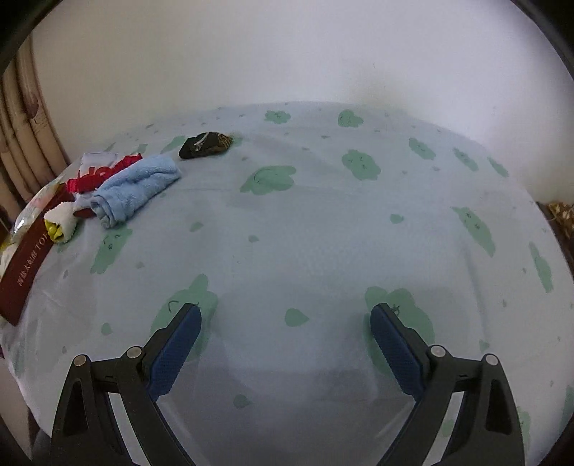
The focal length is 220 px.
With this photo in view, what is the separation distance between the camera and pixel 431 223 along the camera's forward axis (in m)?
0.165

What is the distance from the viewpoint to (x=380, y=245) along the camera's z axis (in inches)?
6.01

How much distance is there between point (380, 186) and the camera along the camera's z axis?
0.201 metres

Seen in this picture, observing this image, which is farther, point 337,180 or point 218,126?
point 218,126

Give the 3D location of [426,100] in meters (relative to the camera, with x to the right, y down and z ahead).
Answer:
(0.281, -0.288, 0.308)

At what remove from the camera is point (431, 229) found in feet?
0.525

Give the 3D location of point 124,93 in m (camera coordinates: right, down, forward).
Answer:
(-0.431, -0.398, 0.362)

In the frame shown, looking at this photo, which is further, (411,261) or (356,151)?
(356,151)

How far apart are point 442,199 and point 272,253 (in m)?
0.182

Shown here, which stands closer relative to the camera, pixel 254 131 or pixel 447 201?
pixel 447 201

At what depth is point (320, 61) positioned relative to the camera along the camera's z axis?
1.004 ft

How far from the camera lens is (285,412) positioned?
0.087 m

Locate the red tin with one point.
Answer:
[25,267]

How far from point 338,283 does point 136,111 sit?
0.641m

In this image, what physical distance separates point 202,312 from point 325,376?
0.269 feet

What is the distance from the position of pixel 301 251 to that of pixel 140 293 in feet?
0.407

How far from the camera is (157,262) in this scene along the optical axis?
15.3cm

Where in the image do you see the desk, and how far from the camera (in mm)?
[323,233], 163 mm

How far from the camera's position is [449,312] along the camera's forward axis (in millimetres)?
112
